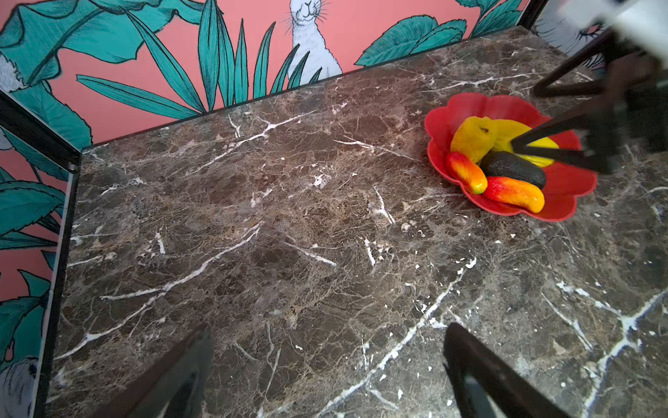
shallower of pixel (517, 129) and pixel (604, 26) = pixel (517, 129)
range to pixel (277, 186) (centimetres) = 41
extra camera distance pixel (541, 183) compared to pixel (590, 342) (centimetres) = 6
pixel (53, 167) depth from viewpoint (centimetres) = 43
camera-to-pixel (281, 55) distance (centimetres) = 50
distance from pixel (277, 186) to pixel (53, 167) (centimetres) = 42
